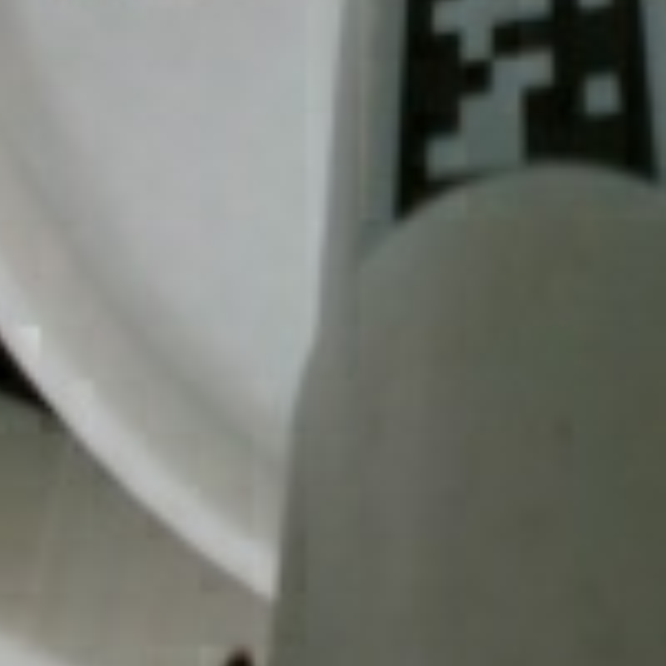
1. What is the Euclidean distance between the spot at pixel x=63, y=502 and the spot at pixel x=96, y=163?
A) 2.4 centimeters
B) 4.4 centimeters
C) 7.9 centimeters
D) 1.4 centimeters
B
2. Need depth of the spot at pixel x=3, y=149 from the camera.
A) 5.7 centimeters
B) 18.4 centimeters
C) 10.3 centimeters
B
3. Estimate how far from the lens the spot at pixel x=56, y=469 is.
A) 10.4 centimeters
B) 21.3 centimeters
B
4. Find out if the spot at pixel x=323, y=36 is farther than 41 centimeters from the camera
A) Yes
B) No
B
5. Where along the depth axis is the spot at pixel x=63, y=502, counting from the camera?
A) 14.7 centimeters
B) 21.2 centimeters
B
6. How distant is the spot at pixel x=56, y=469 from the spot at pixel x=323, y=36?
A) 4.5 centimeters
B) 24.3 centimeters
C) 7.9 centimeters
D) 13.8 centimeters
C
